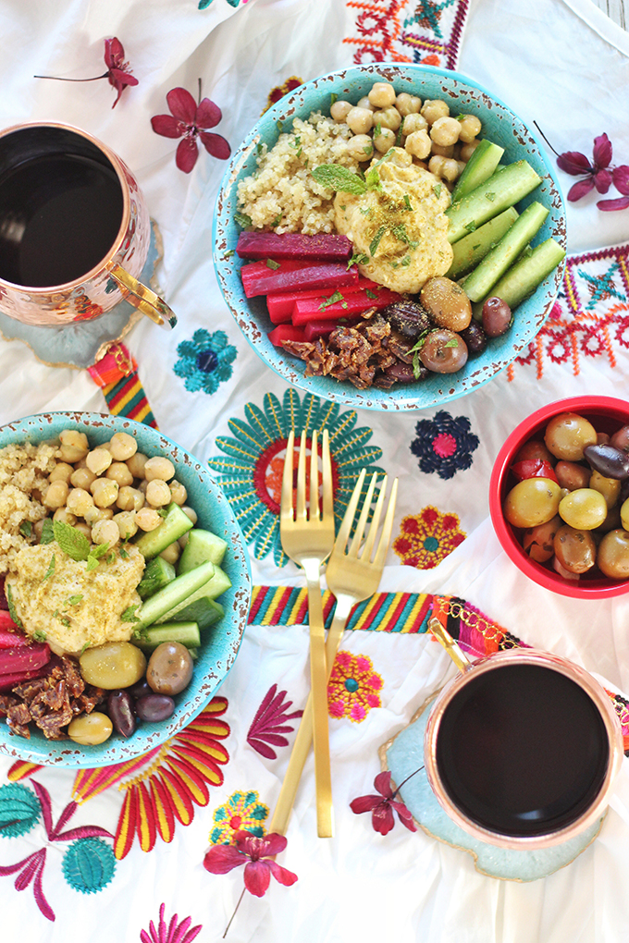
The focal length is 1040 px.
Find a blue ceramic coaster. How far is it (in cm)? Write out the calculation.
Pixel: (454, 835)
Endpoints: (383, 752), (550, 873)
Size in pixels = √((550 - 383)² + (873 - 752)²) = 206 px
Physical size ≈ 10.3 cm
Depth = focal length × physical size / size in pixels = 1040 × 10.3 / 206 = 52.0 cm
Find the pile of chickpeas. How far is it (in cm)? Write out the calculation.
Pixel: (111, 489)
Endpoints: (49, 474), (194, 512)
Size in pixels = √((194 - 49)² + (512 - 474)²) = 150 px
Physical size ≈ 7.1 cm
Depth = focal length × physical size / size in pixels = 1040 × 7.1 / 150 = 49.2 cm
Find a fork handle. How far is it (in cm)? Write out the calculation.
Pixel: (306, 725)
Endpoints: (277, 831), (346, 597)
Size in pixels = √((346 - 277)² + (831 - 597)²) = 244 px
Physical size ≈ 12.2 cm
Depth = focal length × physical size / size in pixels = 1040 × 12.2 / 244 = 52.0 cm
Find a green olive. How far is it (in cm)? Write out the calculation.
Pixel: (113, 665)
Endpoints: (80, 667), (145, 662)
Size in pixels = √((145 - 80)² + (667 - 662)²) = 65 px
Physical size ≈ 3.0 cm
Depth = focal length × physical size / size in pixels = 1040 × 3.0 / 65 = 48.0 cm
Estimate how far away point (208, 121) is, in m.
0.532
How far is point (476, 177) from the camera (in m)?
0.502
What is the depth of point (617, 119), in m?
0.539
